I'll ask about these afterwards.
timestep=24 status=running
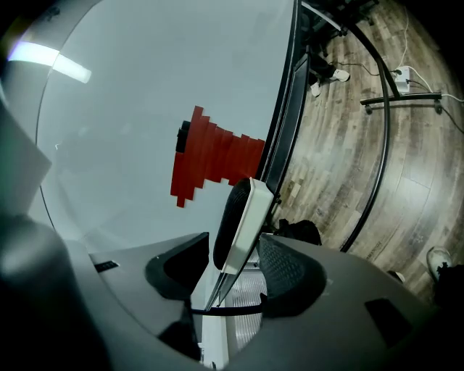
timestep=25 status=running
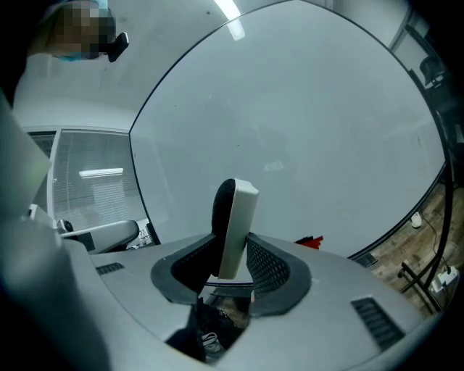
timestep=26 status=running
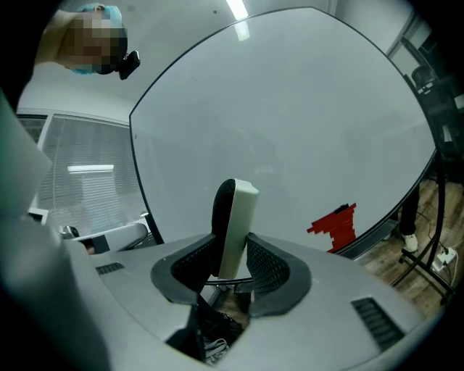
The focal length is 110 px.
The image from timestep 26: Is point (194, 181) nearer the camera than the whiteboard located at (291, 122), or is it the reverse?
the whiteboard located at (291, 122)
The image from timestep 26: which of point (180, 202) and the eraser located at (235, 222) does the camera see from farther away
point (180, 202)
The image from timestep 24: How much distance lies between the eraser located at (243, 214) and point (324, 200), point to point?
about 0.943m
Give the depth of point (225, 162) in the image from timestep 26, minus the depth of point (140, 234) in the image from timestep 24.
0.100m
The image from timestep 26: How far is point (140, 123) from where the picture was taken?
about 0.359m
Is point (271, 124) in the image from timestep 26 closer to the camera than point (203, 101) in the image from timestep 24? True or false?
false
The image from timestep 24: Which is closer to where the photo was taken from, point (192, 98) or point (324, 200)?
point (192, 98)
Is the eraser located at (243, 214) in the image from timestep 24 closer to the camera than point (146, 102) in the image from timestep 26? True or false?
true
